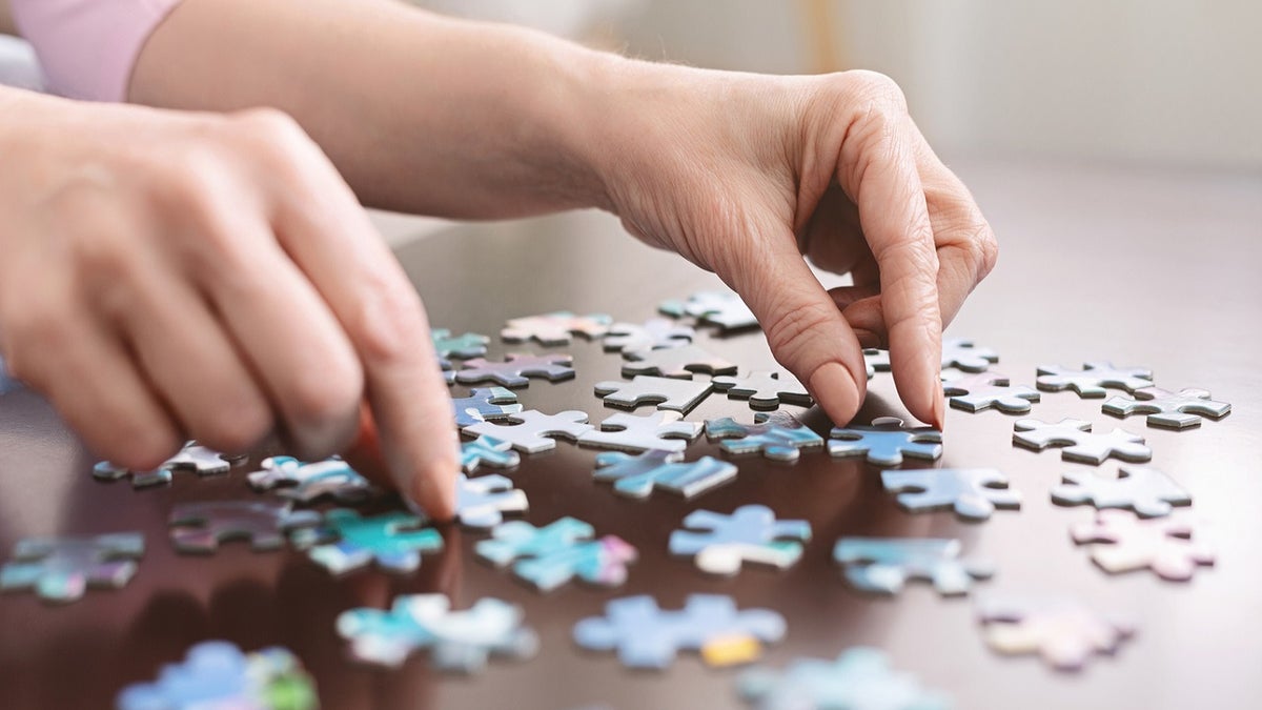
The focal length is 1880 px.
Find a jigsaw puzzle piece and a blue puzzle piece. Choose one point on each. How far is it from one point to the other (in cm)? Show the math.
Jigsaw puzzle piece: at (677, 629), depth ≈ 33.9 cm
Blue puzzle piece: at (557, 553), depth ≈ 36.7 cm
Difference in the image plane ≈ 2.5 cm
Depth difference = 36.7 − 33.9 = 2.8 cm
Total distance = √(difference in the image plane² + depth difference²) = √(2.5² + 2.8²) = 3.8 cm
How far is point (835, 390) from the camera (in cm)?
45.2
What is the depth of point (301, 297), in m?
0.348
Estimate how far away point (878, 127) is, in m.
0.488
